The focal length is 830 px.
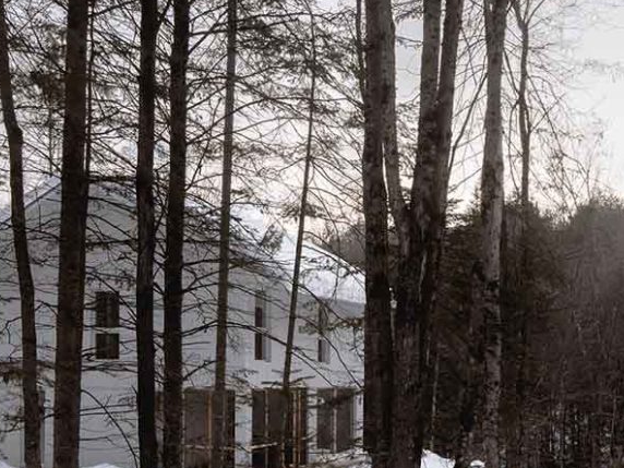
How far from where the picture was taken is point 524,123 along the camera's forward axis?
15.1 meters

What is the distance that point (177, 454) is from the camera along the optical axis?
34.8 feet

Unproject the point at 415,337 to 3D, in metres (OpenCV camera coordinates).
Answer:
(1.14, 1.14, 9.02)

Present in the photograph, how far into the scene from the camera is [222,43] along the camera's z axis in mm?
11706

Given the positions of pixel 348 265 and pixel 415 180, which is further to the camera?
pixel 348 265

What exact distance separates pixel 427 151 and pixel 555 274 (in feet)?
39.0

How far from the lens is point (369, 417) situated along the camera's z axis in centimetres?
1276

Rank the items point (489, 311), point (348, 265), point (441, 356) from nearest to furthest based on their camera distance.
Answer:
1. point (489, 311)
2. point (348, 265)
3. point (441, 356)

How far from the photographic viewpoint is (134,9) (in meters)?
10.3

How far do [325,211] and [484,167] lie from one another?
454 centimetres

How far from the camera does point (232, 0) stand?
10.5 m

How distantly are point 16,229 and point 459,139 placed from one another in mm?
7107

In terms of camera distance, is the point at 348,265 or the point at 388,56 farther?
the point at 348,265

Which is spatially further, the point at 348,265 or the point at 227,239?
the point at 348,265

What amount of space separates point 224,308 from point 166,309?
195 centimetres

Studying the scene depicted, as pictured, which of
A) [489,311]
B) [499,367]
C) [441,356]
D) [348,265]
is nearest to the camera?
[489,311]

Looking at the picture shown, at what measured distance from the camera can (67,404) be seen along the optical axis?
9917mm

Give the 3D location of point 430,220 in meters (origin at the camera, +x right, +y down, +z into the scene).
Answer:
(1.30, -0.14, 8.99)

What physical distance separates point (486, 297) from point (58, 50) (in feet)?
20.7

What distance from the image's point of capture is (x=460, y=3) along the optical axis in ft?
30.0

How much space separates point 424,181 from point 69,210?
419cm

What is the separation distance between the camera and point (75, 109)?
9.87 m

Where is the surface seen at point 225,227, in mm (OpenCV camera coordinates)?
(-1199, -83, 11818)
